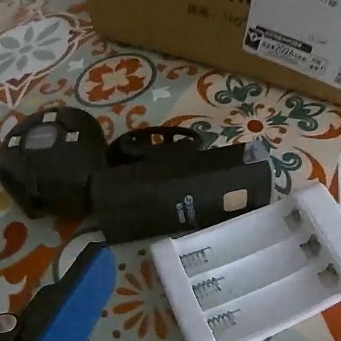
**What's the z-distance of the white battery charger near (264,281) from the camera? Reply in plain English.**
Its depth is about 5.2 inches.

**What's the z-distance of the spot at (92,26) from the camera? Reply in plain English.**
Its depth is about 9.7 inches.

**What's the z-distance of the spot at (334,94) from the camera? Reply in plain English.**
Its depth is about 7.3 inches.

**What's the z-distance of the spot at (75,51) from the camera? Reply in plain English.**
Its depth is about 9.9 inches.

